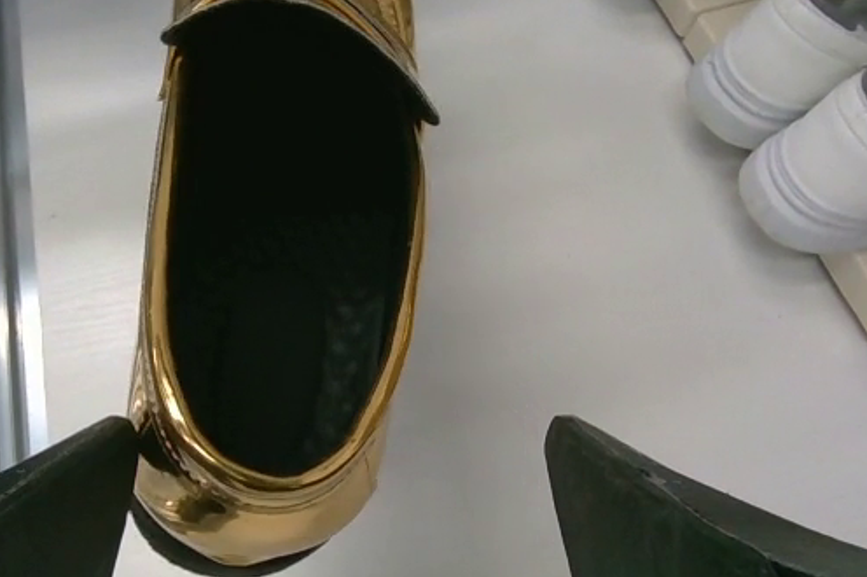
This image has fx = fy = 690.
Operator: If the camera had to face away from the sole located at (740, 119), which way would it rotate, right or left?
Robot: Left
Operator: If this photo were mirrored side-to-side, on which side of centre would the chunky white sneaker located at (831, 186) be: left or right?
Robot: Left
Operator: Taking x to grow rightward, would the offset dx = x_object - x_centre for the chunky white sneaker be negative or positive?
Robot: Positive
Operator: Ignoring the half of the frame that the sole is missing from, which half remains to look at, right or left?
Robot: Right
